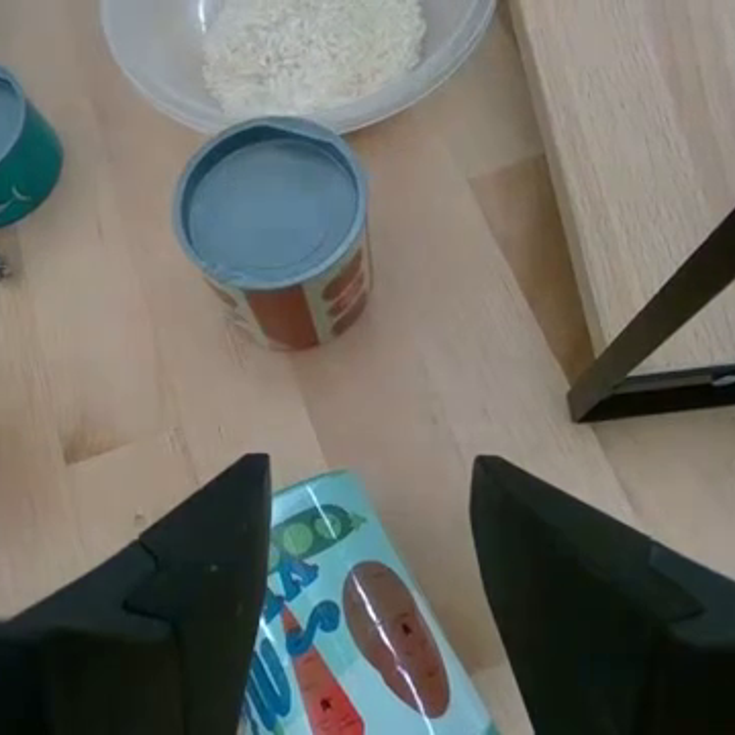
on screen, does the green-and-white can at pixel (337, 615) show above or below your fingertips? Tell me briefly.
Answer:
In the image, the green-and-white can at pixel (337, 615) is below the fingertips.
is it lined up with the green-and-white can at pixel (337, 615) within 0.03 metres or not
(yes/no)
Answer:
no
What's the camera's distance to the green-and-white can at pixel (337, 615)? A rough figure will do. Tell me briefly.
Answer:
It's about 0.17 metres away.
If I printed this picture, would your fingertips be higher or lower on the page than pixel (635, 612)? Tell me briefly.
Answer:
In the picture, the fingertips appear higher than pixel (635, 612).
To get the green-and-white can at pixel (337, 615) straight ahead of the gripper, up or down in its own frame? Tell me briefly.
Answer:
Move the gripper down.
